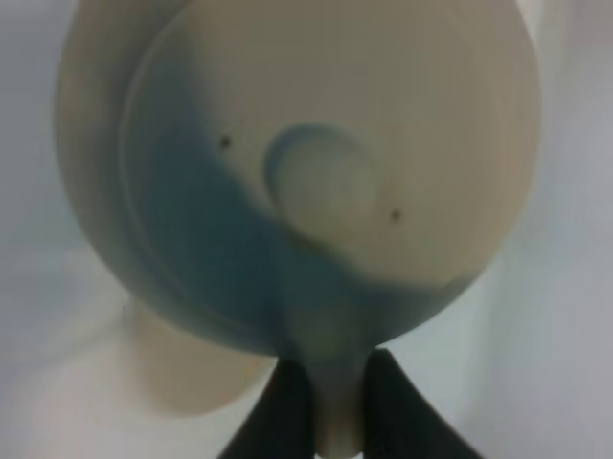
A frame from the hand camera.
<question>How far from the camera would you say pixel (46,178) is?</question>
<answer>That's 7.1 inches.</answer>
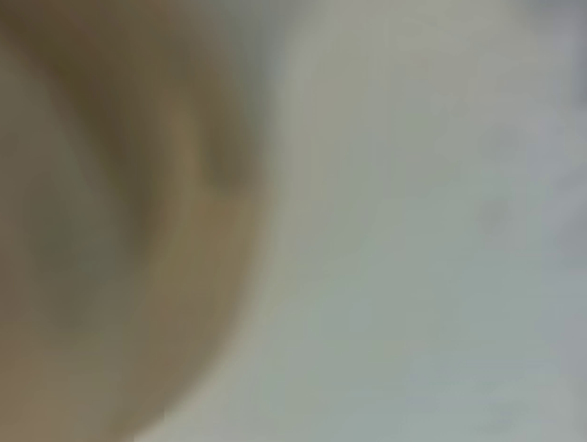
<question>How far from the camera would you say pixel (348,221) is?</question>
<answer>That's 7.6 inches.</answer>
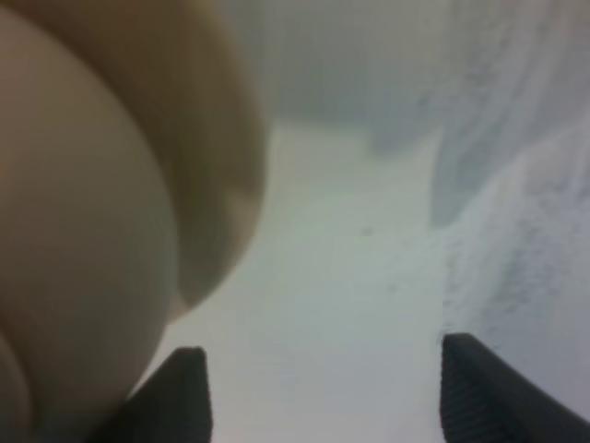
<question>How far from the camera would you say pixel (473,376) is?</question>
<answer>That's 4.0 inches.</answer>
